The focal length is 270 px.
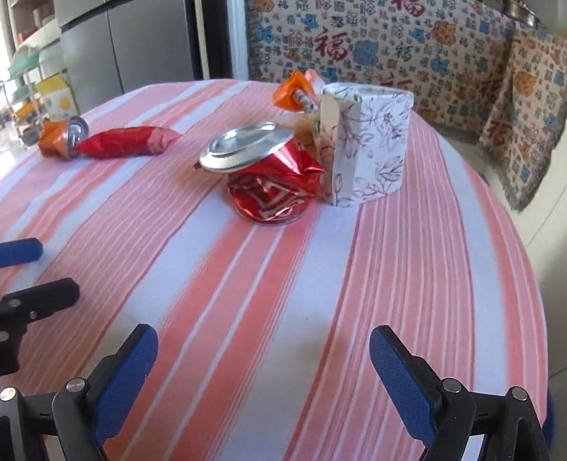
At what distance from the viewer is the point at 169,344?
0.113 meters

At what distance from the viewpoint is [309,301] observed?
0.445ft

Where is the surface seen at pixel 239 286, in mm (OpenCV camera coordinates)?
(-23, 29, 140)

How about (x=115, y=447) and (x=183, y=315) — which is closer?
(x=115, y=447)

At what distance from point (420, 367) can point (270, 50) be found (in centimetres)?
104.5

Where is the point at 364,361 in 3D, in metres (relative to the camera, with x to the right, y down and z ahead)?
(0.039, 0.060, 0.113)

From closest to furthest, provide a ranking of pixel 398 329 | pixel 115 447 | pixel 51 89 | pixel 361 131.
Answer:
pixel 115 447 < pixel 398 329 < pixel 361 131 < pixel 51 89

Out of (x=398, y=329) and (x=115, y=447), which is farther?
(x=398, y=329)

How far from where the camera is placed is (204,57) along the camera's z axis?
2.787ft

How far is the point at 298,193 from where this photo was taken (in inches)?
6.45

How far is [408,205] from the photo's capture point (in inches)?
7.51

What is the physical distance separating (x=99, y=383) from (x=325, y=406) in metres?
0.089

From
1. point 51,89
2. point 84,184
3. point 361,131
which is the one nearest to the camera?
point 361,131

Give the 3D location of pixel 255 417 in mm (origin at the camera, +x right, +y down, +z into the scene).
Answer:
(-10, 77, 94)

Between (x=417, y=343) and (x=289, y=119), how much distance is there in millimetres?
227

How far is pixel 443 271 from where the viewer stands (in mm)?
149

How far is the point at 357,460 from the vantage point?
8.0cm

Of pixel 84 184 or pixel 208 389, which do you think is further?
pixel 84 184

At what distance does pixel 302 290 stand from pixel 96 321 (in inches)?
4.47

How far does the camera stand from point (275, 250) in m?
0.158

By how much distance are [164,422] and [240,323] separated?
0.197 ft

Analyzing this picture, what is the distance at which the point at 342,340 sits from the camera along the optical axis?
0.396ft

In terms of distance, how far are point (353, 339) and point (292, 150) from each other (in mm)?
109
